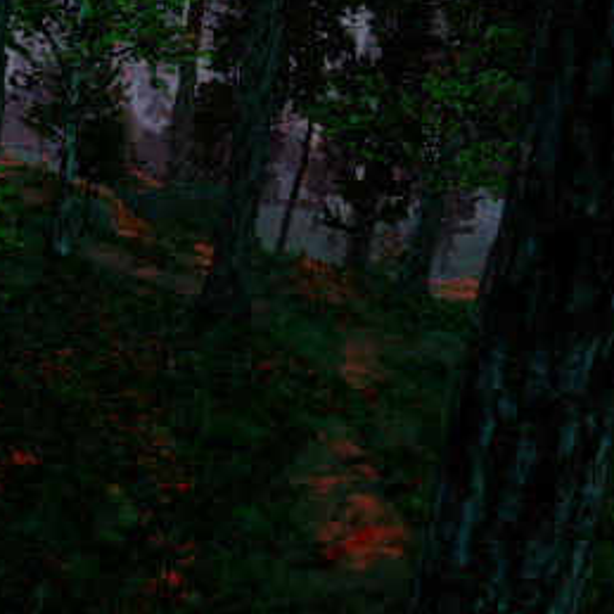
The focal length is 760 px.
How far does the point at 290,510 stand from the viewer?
37.0 ft

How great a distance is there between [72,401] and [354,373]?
642cm

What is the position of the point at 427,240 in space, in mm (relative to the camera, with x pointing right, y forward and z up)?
(5824, 38748, 3502)

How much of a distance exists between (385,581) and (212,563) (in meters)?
2.18

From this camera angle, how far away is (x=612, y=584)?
1080 centimetres

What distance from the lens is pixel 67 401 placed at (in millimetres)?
12917

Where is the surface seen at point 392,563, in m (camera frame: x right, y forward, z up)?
(1.03, 10.37, -3.26)

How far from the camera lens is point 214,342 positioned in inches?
677

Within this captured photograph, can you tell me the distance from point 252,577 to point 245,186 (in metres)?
10.6

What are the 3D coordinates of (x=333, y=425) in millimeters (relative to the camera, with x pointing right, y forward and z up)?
(379, 14232, -2096)

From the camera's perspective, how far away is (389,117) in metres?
19.2

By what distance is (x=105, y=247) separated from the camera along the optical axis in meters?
24.5

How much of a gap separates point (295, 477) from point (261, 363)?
445 cm

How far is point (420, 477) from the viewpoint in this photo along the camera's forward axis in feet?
42.0

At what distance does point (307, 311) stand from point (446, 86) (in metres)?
6.39

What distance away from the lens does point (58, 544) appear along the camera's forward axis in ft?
30.7

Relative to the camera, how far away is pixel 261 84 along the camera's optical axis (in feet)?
57.5
